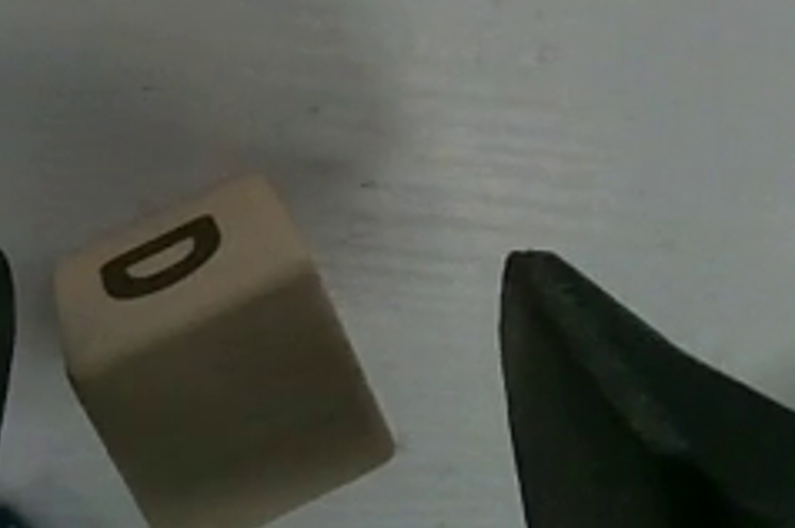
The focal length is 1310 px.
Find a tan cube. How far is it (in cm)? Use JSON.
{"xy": [208, 355], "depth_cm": 14.6}
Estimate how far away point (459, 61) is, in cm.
17.4
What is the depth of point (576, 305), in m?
0.12
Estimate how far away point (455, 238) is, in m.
0.18
